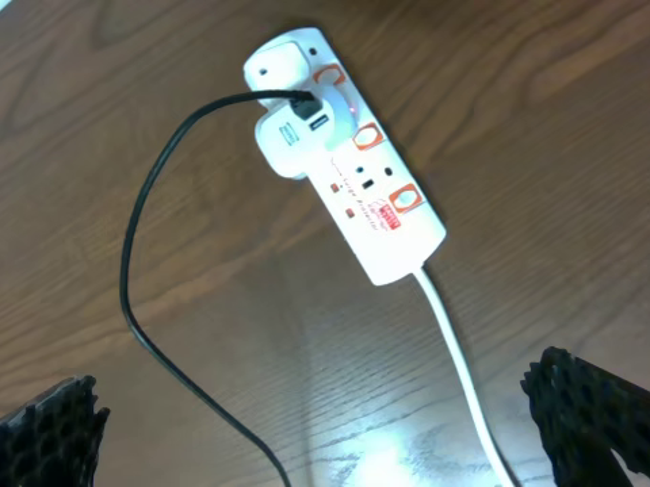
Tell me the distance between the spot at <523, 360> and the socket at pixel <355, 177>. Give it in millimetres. Somewhere around 185 mm.
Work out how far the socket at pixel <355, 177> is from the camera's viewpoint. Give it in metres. 0.326 m or so.
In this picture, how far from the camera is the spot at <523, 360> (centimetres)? Approximately 33.6 cm.
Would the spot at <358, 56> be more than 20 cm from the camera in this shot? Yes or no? yes
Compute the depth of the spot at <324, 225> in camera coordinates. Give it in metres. The depth is 0.359 m.
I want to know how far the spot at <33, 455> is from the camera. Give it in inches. 2.7 in or so.
